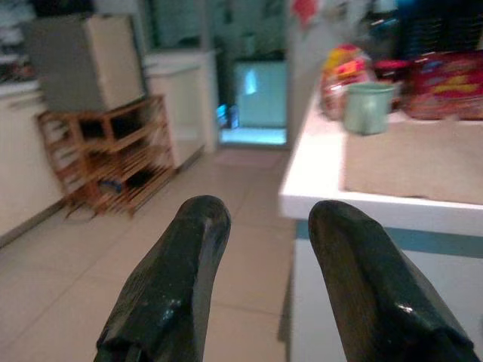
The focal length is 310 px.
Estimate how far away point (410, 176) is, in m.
0.39
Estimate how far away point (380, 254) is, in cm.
6.7
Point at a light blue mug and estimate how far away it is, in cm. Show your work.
Position in the image: (370, 99)
Edges: (345, 105), (389, 111)
Span in the image = sqrt((389 - 345)^2 + (111 - 105)^2) = 44 px
True span: about 7.5 cm
Depth = focal length * true span / span in the image = 310 * 7.5 / 44 = 52.8 cm
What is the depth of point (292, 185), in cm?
39.8
